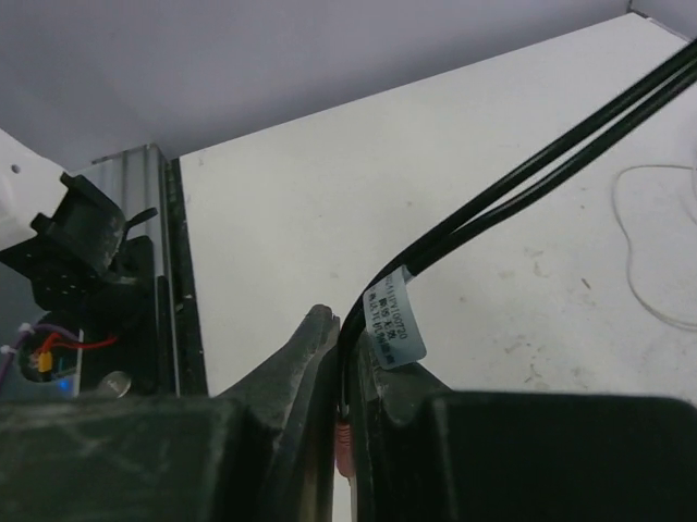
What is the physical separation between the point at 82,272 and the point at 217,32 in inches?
14.39

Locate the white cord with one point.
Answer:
(657, 250)

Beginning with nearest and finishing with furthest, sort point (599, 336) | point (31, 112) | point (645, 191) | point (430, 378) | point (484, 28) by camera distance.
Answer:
1. point (430, 378)
2. point (599, 336)
3. point (645, 191)
4. point (31, 112)
5. point (484, 28)

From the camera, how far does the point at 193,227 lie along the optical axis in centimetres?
55.1

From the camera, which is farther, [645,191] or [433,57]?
[433,57]

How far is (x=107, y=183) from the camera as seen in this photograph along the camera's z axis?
62.7 cm

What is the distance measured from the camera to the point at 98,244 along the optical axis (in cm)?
38.3

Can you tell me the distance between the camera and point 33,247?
35.2cm

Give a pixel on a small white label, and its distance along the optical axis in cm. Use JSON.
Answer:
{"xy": [394, 320], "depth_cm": 10.0}

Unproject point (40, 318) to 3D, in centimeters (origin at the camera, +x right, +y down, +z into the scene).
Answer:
(-32.2, 6.0, 49.4)

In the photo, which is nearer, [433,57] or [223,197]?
[223,197]

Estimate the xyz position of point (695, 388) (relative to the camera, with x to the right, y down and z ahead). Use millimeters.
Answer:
(260, 96, 348)

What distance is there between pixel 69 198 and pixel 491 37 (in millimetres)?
612

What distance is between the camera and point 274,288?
0.475 meters

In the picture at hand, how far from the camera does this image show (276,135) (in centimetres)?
64.3

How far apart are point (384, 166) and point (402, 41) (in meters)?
0.222

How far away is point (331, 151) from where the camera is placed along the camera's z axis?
0.600 metres

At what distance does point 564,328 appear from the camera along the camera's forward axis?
1.298ft

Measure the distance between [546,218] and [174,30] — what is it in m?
0.484
